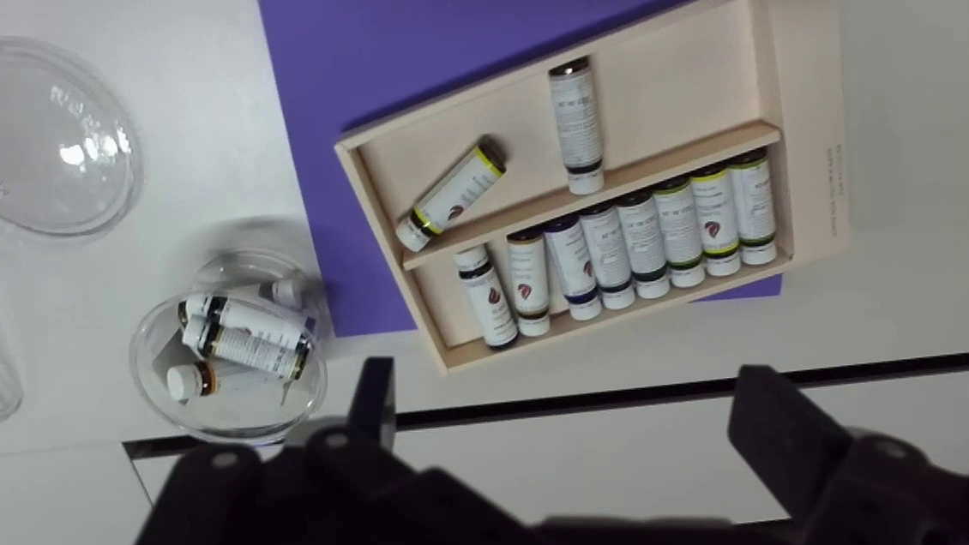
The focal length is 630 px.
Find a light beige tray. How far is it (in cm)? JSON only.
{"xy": [718, 75], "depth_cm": 38.0}
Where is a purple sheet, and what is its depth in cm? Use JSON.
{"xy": [367, 54], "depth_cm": 36.6}
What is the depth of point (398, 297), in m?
0.448
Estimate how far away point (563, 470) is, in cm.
54.6
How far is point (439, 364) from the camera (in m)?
0.447
